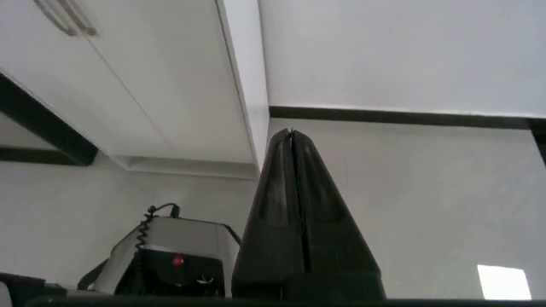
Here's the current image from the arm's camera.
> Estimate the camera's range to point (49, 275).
36.2 in.
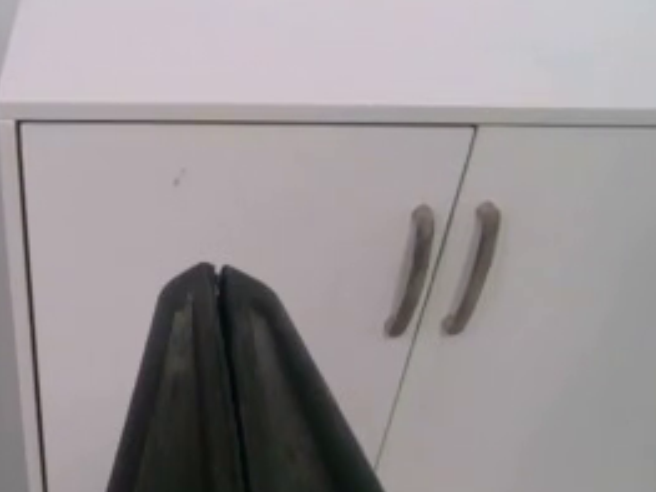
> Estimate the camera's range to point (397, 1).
24.0 in.
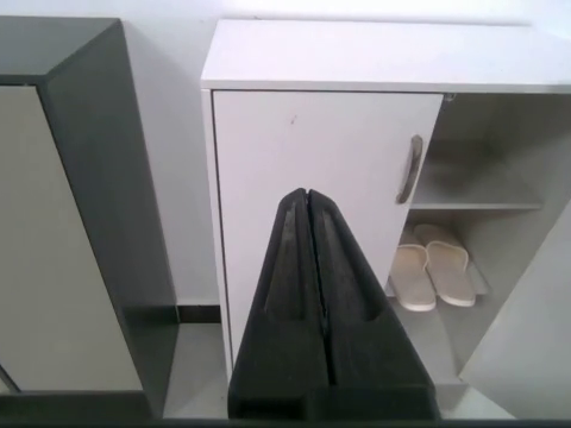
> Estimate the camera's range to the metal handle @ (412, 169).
18.3 in.
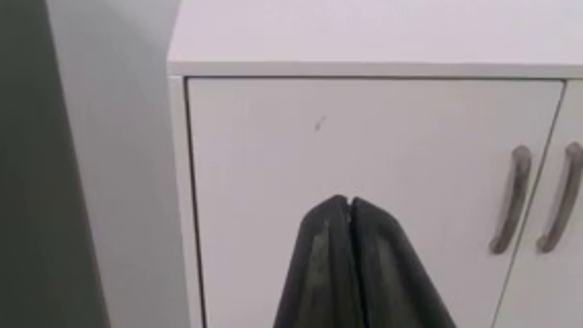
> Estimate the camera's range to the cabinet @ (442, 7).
20.3 in.
